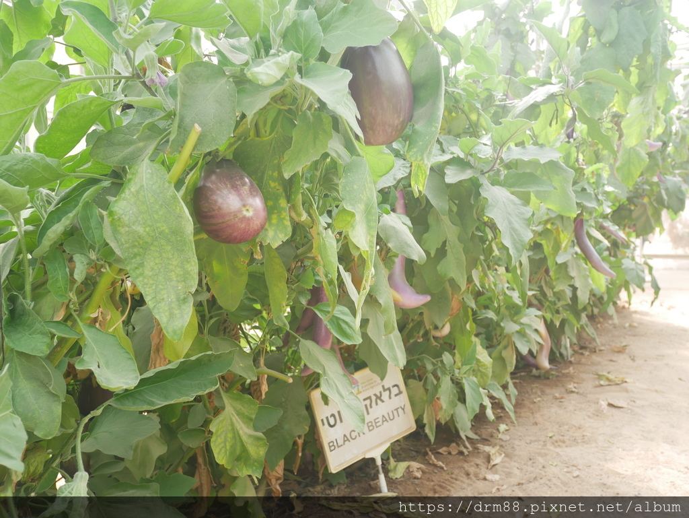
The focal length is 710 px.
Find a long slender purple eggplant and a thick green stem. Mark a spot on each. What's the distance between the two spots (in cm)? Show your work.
Long slender purple eggplant: at (399, 271), depth: about 135.4 cm
Thick green stem: at (85, 314), depth: about 87.5 cm
Gap across the image: about 42.5 cm
Depth gap = 135.4 - 87.5 = 47.9 cm
Straight-line distance = sqrt(gap across the image^2 + depth gap^2) = sqrt(42.5^2 + 47.9^2) = 64.0 cm
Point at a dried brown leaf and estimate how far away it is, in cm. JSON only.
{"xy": [157, 347], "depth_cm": 100.4}
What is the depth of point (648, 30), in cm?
172.5
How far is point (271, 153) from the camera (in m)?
0.87
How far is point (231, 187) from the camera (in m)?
0.80
